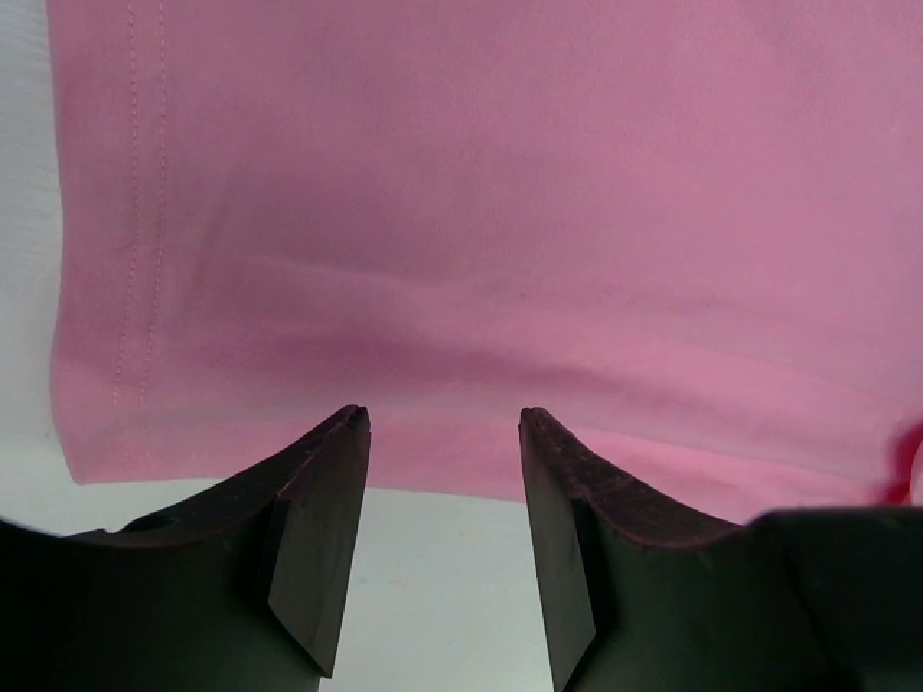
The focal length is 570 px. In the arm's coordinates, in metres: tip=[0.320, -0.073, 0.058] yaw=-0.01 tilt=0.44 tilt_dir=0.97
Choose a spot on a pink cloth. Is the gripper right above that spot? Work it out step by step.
Pink cloth: at (632, 219)
Where the gripper would land: (412, 333)
Gap right in the picture ~ 0.075 m
Gap up in the picture ~ 0.033 m
Picture right, in the arm's axes = (cos(yaw), sin(yaw)) = (cos(-0.01), sin(-0.01)) = (1.000, -0.010)
Picture up, in the arm's axes = (-sin(yaw), cos(yaw)) = (0.010, 1.000)
Move = gap right * picture right + gap up * picture up = 0.075 * (1.000, -0.010) + 0.033 * (0.010, 1.000) = (0.075, 0.032) m
Goal = tip + move = (0.320, -0.073) + (0.075, 0.032) = (0.395, -0.041) m
Length of the move = sqrt(0.075**2 + 0.032**2) = 0.082 m
Lined up (within 0.02 m)? 0.082 >= 0.02, so no
